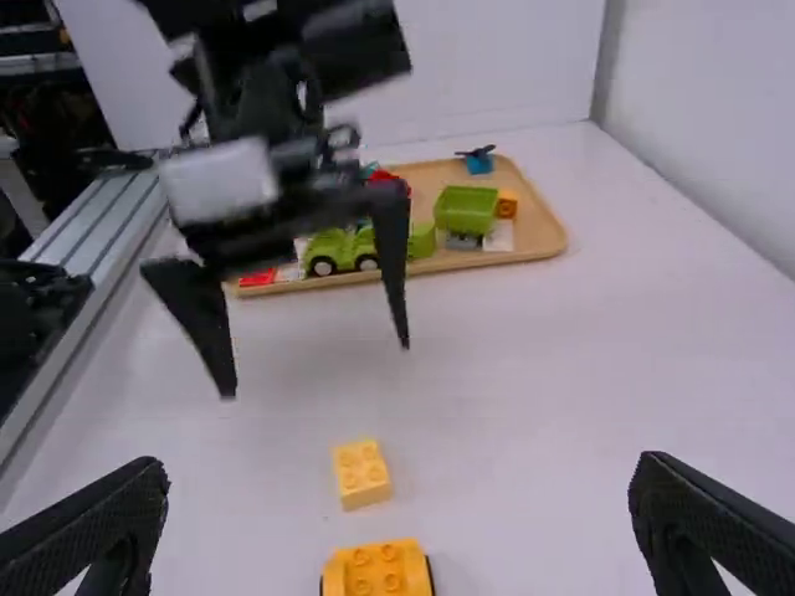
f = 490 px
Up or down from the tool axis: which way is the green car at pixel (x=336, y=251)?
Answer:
Move the gripper down.
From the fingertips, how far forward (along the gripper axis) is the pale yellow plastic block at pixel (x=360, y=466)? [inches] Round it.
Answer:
About 7 in, forward only.
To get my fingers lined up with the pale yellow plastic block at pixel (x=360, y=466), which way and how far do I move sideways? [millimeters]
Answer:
Estimate: 26 mm left.
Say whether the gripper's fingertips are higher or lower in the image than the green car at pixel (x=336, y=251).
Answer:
In the image, the gripper's fingertips appear lower than the green car at pixel (x=336, y=251).
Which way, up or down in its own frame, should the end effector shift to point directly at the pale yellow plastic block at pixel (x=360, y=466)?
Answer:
Shift down.
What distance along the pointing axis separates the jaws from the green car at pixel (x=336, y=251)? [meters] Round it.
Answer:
Looks like 0.41 m.
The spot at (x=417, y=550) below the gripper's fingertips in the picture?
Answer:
Yes.
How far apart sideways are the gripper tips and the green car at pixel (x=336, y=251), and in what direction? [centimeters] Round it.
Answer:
About 7 cm left.
